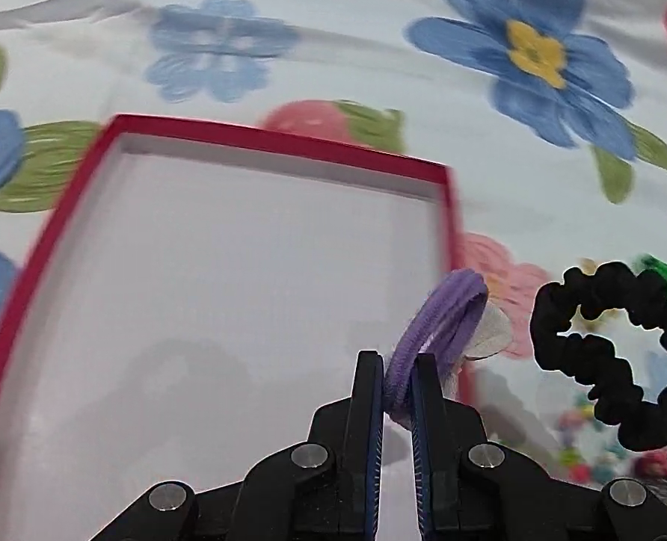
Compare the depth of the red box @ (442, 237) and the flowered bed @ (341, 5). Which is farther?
the flowered bed

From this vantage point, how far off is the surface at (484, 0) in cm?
38.6 centimeters

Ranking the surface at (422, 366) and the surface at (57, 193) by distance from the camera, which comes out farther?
the surface at (57, 193)

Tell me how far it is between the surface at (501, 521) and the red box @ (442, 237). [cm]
20.4 centimeters

